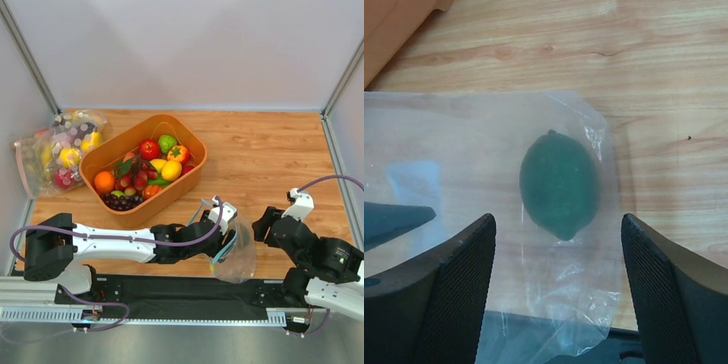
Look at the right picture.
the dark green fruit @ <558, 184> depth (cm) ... 28
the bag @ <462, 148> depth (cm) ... 35
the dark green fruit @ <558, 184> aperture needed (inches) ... 3
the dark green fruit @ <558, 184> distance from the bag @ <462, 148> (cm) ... 13
